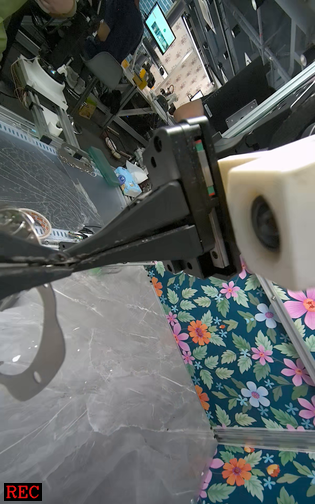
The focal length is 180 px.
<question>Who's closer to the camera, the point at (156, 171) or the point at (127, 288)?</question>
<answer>the point at (156, 171)</answer>
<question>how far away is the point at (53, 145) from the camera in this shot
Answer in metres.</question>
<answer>0.681 m</answer>
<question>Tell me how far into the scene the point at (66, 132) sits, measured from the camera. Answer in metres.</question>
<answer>0.758 m</answer>
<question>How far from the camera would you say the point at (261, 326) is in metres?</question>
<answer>0.635 m</answer>
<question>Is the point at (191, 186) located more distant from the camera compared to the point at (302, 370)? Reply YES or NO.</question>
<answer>NO</answer>
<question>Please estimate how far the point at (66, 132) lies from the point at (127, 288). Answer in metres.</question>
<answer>0.715 m</answer>
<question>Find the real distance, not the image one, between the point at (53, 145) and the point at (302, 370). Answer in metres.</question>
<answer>1.155 m</answer>
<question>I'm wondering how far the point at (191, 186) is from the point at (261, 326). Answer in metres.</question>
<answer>0.674 m</answer>
